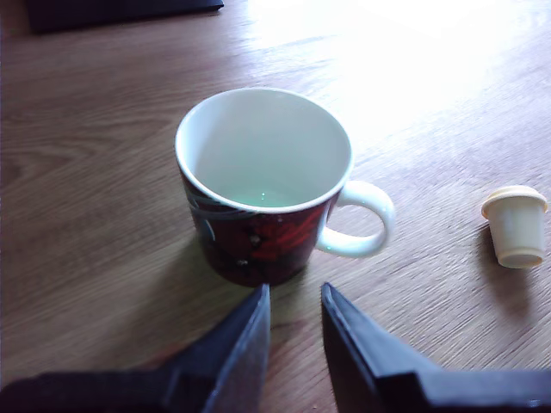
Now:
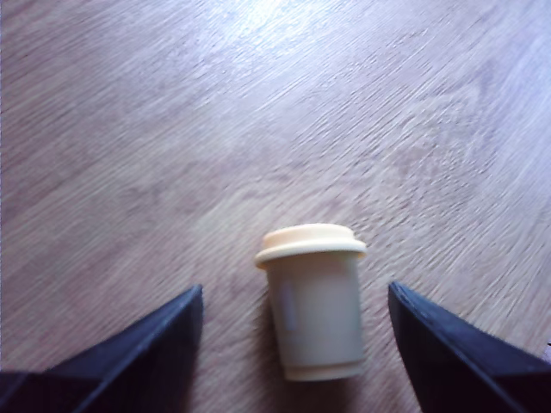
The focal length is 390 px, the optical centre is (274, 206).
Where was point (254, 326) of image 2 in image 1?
[475, 241]
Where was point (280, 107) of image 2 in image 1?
[480, 144]
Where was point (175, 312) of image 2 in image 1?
on the gripper
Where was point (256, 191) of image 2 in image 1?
[470, 181]
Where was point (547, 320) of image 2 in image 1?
out of view
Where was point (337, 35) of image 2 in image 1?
[513, 112]
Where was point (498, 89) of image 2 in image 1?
out of view
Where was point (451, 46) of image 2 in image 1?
out of view
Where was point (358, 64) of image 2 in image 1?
[527, 129]
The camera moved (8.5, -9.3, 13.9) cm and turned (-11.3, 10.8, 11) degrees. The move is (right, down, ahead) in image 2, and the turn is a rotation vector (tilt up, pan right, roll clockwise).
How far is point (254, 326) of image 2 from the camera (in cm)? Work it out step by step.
In image 1: (475, 241)
Lens distortion: small
Corrected for the turn = (475, 241) rotated by (11.3, -10.8, -11) degrees = (387, 134)
Disparity in y = 134 − 326 = -192 px
Pixels from centre = 134 − 206 = -72 px
Depth = (focal length × move down − pixels from centre × move ahead) / disparity = (390 × (-9.3) − (-72) × 13.9) / (-192) = (-3627 − (-1000.8)) / (-192) = -2626.2 / (-192) = 13.7 cm
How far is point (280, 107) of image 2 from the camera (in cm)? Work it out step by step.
In image 1: (480, 144)
Lens distortion: small
Corrected for the turn = (480, 144) rotated by (11.3, -10.8, -11) degrees = (381, 38)
Disparity in x = 381 − 280 = 101 px
Pixels from centre = 381 − 274 = 107 px
Depth = (focal length × move right − pixels from centre × move ahead) / disparity = (390 × 8.5 − 107 × 13.9) / 101 = (3315 − 1487.3) / 101 = 1827.7 / 101 = 18.1 cm
